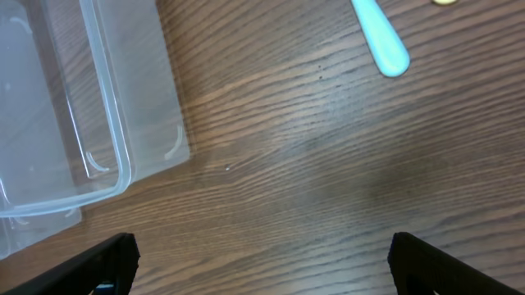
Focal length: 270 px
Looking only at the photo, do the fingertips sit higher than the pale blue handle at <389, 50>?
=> No.
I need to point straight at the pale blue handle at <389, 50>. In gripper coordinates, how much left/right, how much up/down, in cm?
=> 9.7 cm to the right, 5.4 cm up.
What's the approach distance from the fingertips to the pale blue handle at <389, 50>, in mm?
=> 142 mm.
